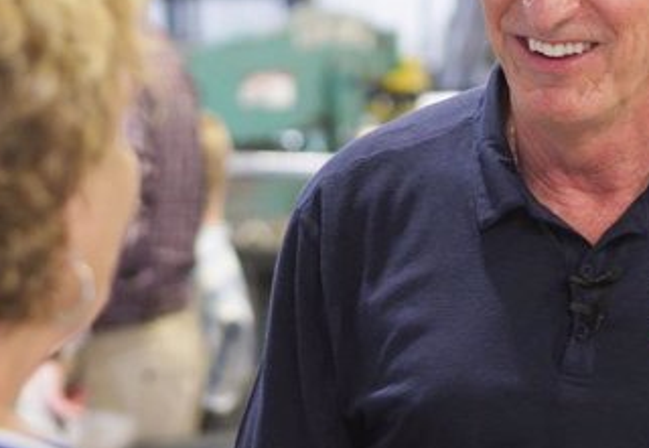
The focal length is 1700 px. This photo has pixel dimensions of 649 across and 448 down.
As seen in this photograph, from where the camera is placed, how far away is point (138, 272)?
389cm

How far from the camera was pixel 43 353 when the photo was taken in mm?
1010

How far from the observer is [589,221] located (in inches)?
66.4

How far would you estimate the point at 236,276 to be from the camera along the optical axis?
4464 mm

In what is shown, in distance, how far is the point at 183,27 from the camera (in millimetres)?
8349

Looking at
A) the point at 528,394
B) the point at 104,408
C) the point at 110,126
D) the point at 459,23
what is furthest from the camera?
the point at 459,23

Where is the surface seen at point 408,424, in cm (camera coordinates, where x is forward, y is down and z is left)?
(165, 19, -8)

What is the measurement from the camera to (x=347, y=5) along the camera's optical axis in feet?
32.2

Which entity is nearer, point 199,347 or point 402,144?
point 402,144

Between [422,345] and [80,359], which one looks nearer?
[422,345]

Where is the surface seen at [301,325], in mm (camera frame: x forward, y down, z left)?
(1741, 104, 24)

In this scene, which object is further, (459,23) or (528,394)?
(459,23)

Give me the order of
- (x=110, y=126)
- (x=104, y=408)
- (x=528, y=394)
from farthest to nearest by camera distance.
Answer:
(x=104, y=408), (x=528, y=394), (x=110, y=126)

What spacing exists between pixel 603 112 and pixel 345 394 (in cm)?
38

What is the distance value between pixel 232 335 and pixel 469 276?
8.97ft

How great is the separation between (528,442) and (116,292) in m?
2.41

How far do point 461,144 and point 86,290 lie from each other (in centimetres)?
83

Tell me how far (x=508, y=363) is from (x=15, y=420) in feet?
2.42

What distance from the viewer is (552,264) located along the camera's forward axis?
65.2 inches

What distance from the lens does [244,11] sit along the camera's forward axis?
9.07 metres

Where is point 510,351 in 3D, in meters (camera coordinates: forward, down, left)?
(1.62, 0.12, -0.18)

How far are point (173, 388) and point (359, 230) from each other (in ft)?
7.66

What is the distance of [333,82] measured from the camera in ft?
20.2
